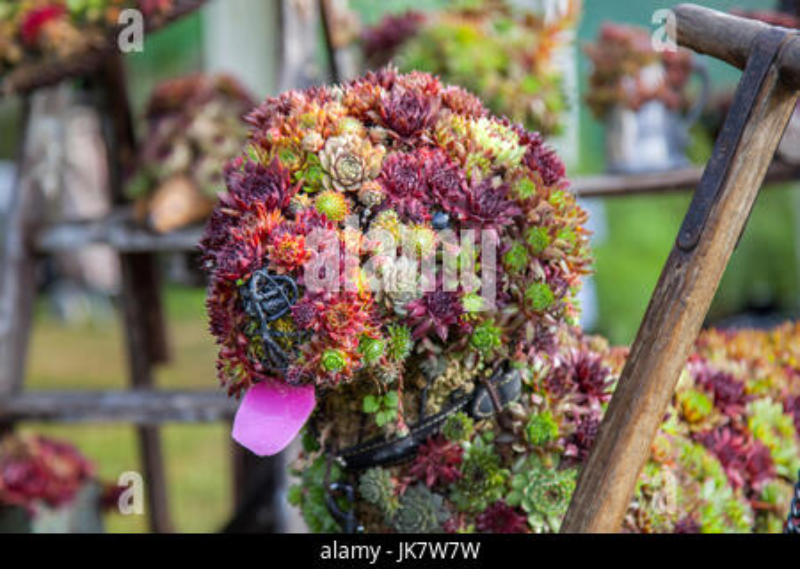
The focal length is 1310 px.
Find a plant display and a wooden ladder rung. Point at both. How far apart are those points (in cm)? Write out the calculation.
Plant display: at (189, 148), depth ≈ 183.9 cm
Wooden ladder rung: at (114, 235), depth ≈ 182.9 cm
Offset across the image ≈ 16.0 cm
Depth offset = 183.9 − 182.9 = 1.0 cm
Total distance = √(offset across the image² + depth offset²) = √(16.0² + 1.0²) = 16.0 cm
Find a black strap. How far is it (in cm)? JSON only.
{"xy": [434, 424], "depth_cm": 116.7}
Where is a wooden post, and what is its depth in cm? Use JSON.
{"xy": [137, 288], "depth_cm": 205.0}
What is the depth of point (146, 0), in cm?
166.5
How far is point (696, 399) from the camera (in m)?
1.279
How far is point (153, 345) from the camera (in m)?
2.105
